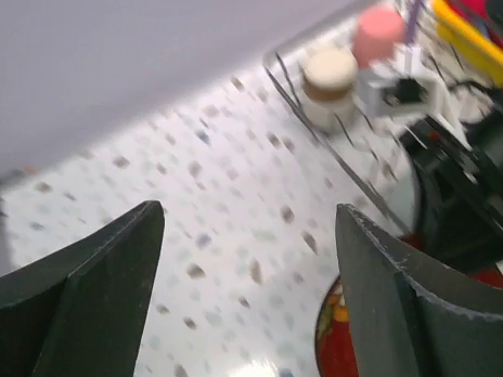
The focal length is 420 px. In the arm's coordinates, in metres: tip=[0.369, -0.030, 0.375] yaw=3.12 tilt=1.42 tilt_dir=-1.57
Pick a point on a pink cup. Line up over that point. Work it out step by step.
Pink cup: at (381, 24)
Going straight down, the gripper lands at: (314, 346)
Offset right in the image ≈ 0.108 m
Offset up in the image ≈ 0.328 m
Image right, in the arm's axes = (cos(yaw), sin(yaw)) = (cos(3.12), sin(3.12)) = (-1.000, 0.022)
Image up, in the arm's axes = (-sin(yaw), cos(yaw)) = (-0.022, -1.000)
Move = offset right × image right + offset up × image up = 0.108 × (-1.000, 0.022) + 0.328 × (-0.022, -1.000) = (-0.115, -0.326) m
Target = tip + move = (0.369, -0.030) + (-0.115, -0.326) = (0.254, -0.356) m
Distance to move = √((-0.115)² + (-0.326)²) = 0.346 m
Lined up to begin with (within 0.02 m)? 0.346 ≥ 0.02, so no
